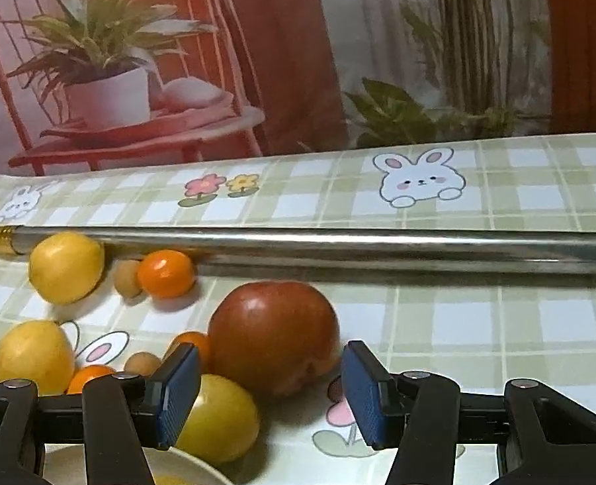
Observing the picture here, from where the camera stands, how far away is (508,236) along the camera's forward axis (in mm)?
290

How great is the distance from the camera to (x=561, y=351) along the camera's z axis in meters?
0.25

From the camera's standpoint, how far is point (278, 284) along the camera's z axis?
263 mm

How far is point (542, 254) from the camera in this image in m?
0.28

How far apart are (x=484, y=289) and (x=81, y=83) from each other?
627mm

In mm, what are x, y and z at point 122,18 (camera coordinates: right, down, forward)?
(-231, -299, 590)

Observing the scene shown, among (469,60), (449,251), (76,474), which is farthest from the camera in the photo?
(469,60)

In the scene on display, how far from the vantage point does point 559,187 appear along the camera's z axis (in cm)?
35.6

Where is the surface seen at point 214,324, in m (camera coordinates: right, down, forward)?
(-0.044, 0.043, 0.260)

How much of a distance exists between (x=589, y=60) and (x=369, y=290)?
1.524 ft

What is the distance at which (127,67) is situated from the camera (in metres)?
0.64

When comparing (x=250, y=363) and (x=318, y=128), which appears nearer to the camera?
(x=250, y=363)

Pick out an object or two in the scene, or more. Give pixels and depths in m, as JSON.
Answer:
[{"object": "plate", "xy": [65, 470], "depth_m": 0.203}, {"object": "large red fruit", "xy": [272, 334], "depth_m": 0.244}, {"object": "yellow-green fruit", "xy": [221, 417], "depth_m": 0.226}, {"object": "checked desk", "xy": [525, 303], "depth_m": 0.281}, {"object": "long metal pole", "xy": [426, 244], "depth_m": 0.304}]

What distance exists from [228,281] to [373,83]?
0.38 metres

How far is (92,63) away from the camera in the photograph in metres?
0.64

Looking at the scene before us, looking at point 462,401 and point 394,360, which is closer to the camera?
point 462,401

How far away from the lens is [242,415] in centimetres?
23.0

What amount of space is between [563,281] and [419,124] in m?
0.40
